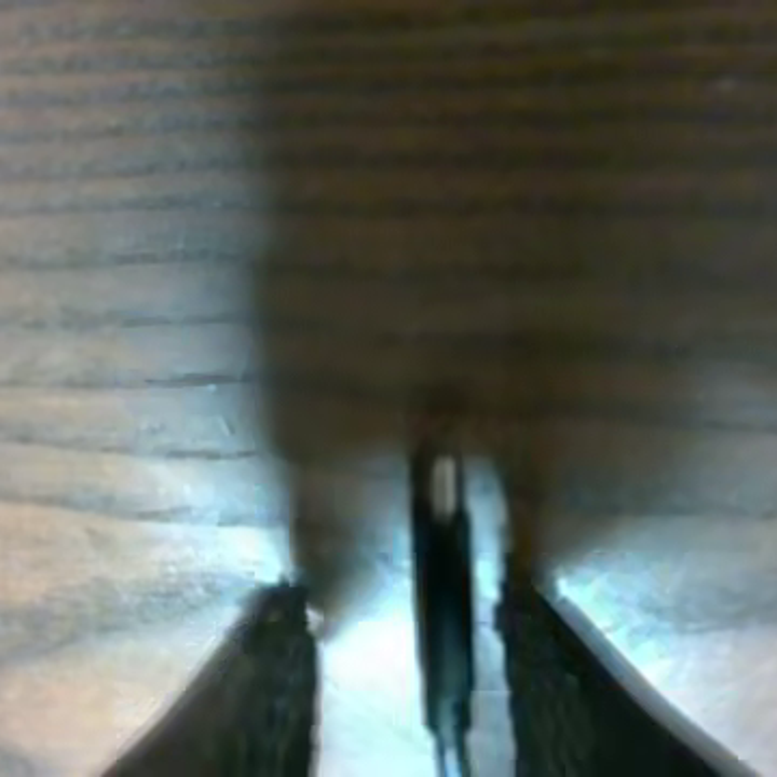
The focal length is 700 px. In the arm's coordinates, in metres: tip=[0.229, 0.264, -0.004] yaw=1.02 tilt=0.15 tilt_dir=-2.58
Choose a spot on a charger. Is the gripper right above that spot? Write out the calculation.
Charger: at (443, 549)
Where the gripper would land: (391, 611)
Offset right in the image ≈ 0.007 m
Offset up in the image ≈ 0.011 m
Image right, in the arm's axes = (cos(yaw), sin(yaw)) = (cos(1.02), sin(1.02)) = (0.523, 0.852)
Image up, in the arm's axes = (-sin(yaw), cos(yaw)) = (-0.852, 0.523)
Move = offset right · image right + offset up · image up = 0.007 · (0.523, 0.852) + 0.011 · (-0.852, 0.523) = (-0.006, 0.012) m
Goal = tip + move = (0.229, 0.264) + (-0.006, 0.012) = (0.223, 0.276) m
Length of the move = √((-0.006)² + 0.012²) = 0.013 m
Lined up (within 0.02 m)? 0.013 < 0.02, so yes
